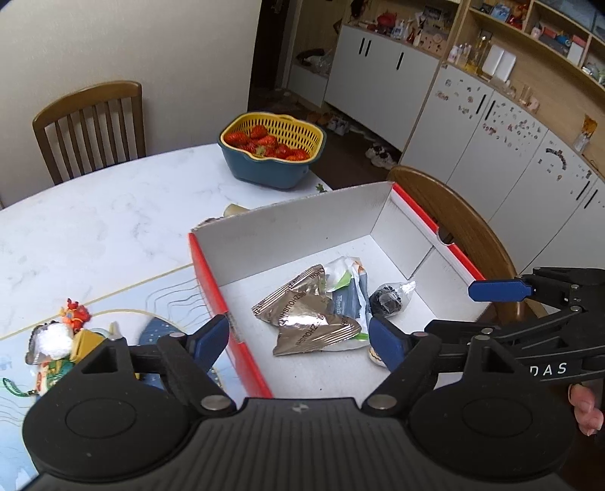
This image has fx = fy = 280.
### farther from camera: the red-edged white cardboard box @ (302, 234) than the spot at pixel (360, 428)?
yes

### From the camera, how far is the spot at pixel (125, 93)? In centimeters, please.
77.8 cm

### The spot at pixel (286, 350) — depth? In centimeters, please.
29.0 cm

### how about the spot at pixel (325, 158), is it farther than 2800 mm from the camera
no

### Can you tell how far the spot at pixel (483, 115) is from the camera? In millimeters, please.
1343 mm

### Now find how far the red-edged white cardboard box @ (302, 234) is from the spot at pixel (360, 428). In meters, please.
0.317 m

